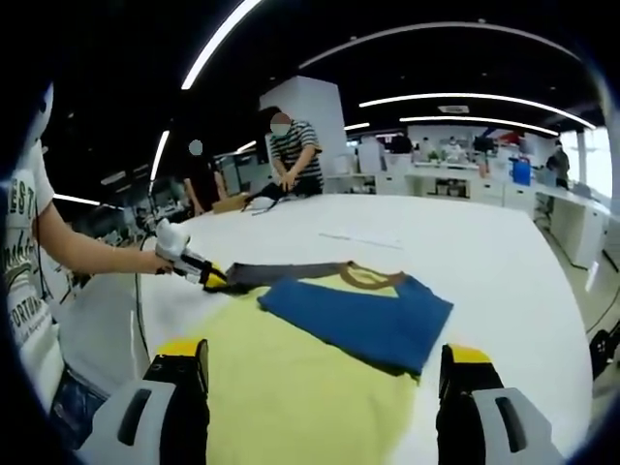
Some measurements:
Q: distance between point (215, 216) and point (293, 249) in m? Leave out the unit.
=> 1.13
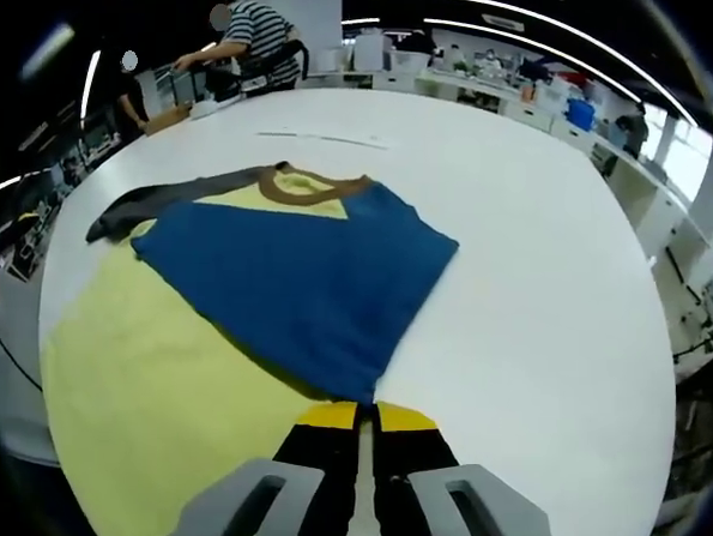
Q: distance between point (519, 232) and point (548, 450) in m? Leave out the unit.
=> 0.20
